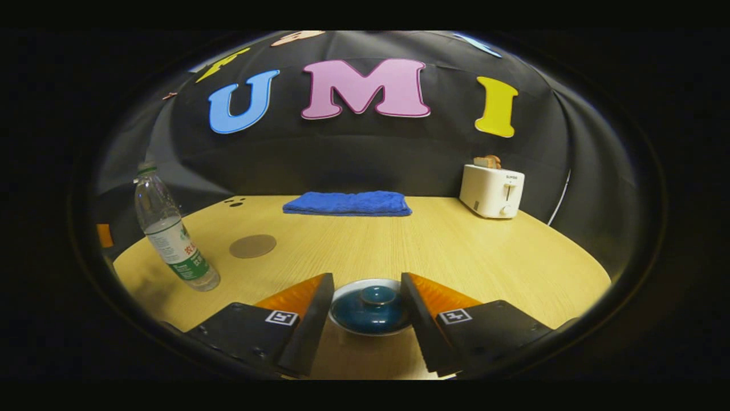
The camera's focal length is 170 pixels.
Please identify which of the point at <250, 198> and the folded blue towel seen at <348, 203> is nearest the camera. the folded blue towel seen at <348, 203>
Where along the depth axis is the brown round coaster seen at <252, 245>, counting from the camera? about 11.3 inches
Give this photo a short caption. Gripper reaching for a lidded bowl
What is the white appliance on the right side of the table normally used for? It is used for toasting slices of bread.
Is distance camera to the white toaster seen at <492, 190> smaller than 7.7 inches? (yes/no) no
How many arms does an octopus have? Eight
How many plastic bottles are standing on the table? One
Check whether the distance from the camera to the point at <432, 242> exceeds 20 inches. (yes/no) no
